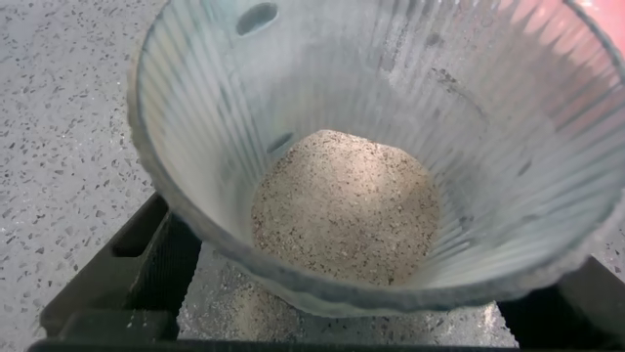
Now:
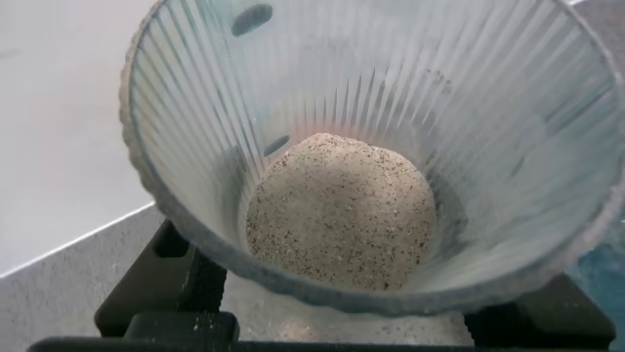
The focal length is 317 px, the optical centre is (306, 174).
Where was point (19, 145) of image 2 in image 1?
out of view
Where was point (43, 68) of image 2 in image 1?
out of view
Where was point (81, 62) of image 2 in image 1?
out of view
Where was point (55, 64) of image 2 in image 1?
out of view
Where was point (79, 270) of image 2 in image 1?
[87, 32]
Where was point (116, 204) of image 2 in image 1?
out of view
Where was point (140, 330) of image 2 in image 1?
on the gripper
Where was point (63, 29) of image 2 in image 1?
out of view
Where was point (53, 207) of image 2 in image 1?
out of view
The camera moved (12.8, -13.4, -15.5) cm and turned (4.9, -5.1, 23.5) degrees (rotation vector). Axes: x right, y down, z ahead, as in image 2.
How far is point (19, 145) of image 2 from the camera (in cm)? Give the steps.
In image 1: out of view, so can't triangulate
Depth by eye ≈ 29.1 cm
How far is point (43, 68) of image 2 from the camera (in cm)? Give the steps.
In image 1: out of view, so can't triangulate
Depth by eye ≈ 25.1 cm
